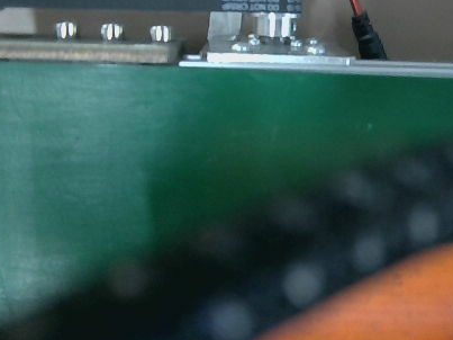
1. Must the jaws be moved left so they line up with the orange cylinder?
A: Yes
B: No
B
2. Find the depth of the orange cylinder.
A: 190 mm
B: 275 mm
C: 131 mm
C
